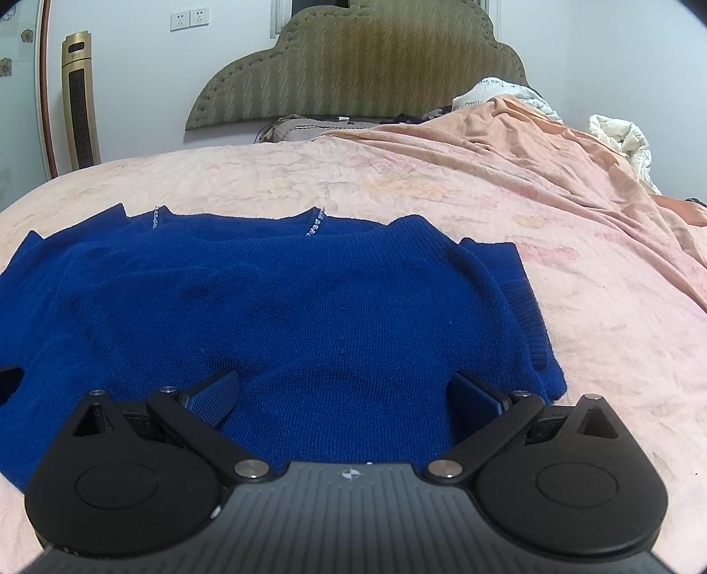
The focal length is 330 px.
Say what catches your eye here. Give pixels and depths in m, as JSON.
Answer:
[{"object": "peach blanket", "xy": [552, 146], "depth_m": 0.543}, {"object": "olive headboard", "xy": [353, 66], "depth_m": 1.218}, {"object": "blue sweater", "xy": [287, 309], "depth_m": 0.172}]

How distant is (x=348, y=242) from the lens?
0.23 meters

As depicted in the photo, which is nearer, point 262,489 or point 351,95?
point 262,489

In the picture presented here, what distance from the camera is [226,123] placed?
123.2cm

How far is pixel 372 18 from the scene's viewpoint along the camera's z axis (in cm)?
108.6

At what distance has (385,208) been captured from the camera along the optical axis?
32.2 cm

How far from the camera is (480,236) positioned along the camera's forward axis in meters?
0.28

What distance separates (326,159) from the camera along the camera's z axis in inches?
19.76

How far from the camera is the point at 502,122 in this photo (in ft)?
1.94

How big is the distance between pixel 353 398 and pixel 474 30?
1.90m

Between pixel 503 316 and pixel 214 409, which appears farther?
pixel 503 316

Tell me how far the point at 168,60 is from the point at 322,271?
1.47 metres

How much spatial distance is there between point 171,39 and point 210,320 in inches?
59.29

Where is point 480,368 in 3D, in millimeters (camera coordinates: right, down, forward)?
(61, 34, 143)

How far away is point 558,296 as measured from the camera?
20.9cm

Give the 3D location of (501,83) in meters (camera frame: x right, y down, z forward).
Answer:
(0.404, -0.563, 0.673)

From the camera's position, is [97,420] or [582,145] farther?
[582,145]

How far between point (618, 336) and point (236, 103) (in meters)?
1.47
